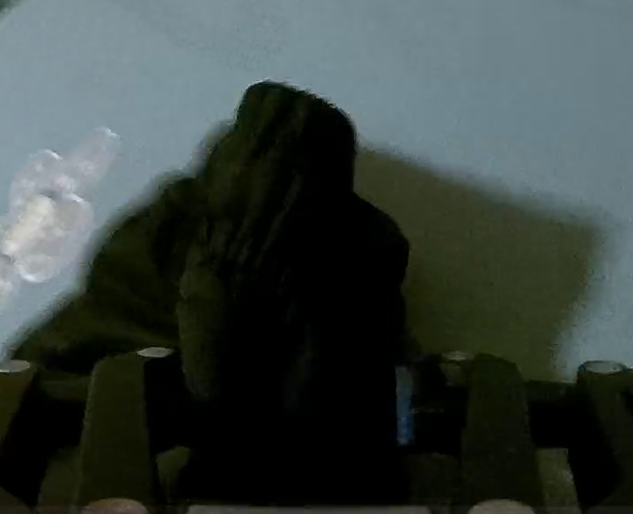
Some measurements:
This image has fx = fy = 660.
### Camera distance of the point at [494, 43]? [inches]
8.7

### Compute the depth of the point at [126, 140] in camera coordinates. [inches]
13.4

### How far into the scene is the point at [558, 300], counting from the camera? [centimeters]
15.6

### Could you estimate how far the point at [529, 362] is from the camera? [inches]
5.9

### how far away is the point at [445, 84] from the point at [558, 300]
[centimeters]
10.0

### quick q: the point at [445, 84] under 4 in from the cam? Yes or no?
No.

